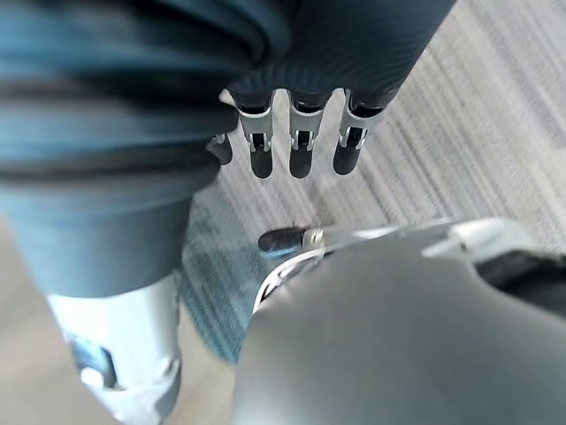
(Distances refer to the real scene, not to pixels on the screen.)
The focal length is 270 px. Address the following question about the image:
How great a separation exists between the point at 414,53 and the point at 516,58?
75.5cm

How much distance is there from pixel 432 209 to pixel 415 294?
0.596 m

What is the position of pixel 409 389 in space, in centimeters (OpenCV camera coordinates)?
(3.1, 3.9, 6.3)

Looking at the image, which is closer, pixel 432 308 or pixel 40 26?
pixel 40 26

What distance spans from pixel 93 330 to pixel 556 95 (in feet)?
2.849

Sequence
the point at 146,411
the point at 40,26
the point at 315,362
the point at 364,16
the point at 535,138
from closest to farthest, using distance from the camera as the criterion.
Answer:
the point at 40,26
the point at 364,16
the point at 146,411
the point at 315,362
the point at 535,138

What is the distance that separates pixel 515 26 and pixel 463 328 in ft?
2.754

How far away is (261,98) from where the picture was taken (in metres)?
0.110

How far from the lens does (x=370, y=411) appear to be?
63mm

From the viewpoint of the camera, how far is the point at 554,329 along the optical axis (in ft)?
0.217

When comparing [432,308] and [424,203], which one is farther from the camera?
[424,203]

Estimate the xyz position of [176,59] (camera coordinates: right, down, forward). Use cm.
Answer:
(-1.7, -2.7, 4.4)

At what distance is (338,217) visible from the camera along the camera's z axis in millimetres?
616

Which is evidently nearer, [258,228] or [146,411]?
[146,411]

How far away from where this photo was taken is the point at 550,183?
57.2 cm

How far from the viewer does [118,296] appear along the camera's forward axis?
63mm

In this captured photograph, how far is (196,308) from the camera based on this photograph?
67.8 cm

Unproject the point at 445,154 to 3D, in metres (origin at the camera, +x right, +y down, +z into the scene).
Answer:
(0.373, -0.152, 0.592)

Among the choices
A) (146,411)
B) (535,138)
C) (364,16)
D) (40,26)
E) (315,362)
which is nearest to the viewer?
(40,26)

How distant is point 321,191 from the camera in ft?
2.027

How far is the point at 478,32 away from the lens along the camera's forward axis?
59.1 centimetres

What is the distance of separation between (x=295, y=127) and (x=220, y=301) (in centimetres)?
58.0

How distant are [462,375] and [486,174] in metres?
0.685
